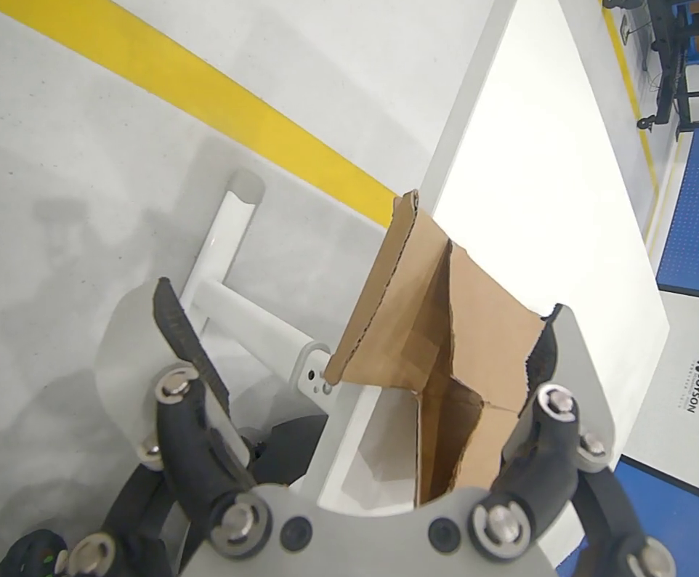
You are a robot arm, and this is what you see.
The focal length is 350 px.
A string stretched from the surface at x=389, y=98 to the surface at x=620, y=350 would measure 30.3 inches.
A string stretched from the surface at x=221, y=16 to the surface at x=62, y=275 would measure 20.8 inches.
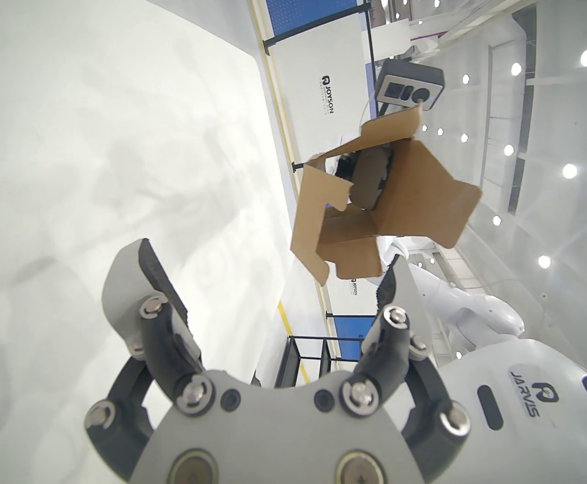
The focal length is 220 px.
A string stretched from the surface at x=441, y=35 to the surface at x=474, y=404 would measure 252.1 inches.
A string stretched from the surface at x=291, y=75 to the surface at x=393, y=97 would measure 116.5 inches.
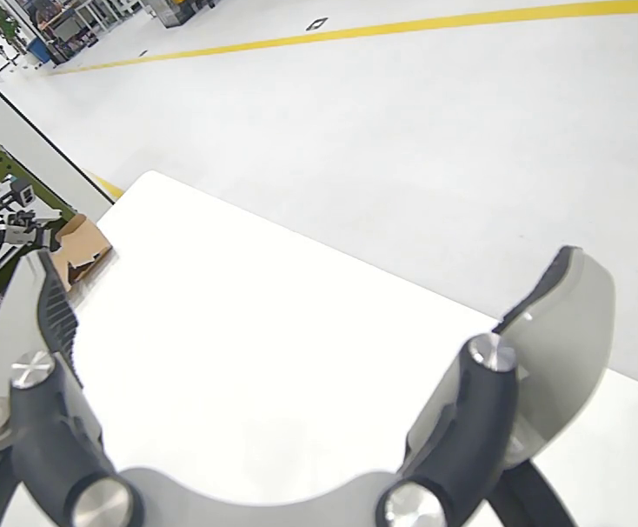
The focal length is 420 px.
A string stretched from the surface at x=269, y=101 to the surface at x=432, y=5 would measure 39.1 inches.
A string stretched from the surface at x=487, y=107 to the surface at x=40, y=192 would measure 56.5 inches.
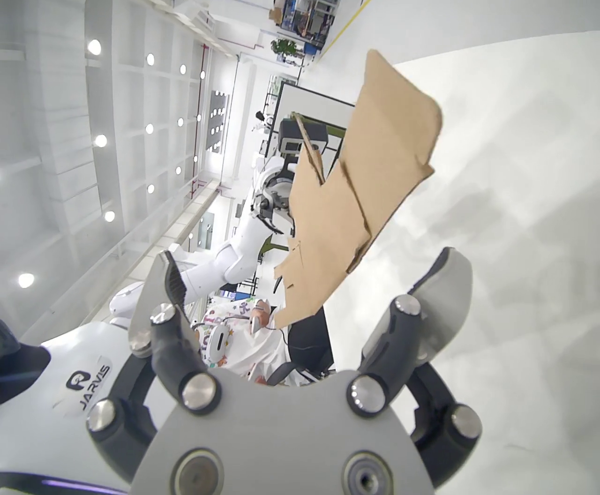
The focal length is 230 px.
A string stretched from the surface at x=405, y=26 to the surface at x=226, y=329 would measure 97.0 inches.
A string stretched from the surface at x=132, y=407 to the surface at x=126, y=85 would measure 234.9 inches.
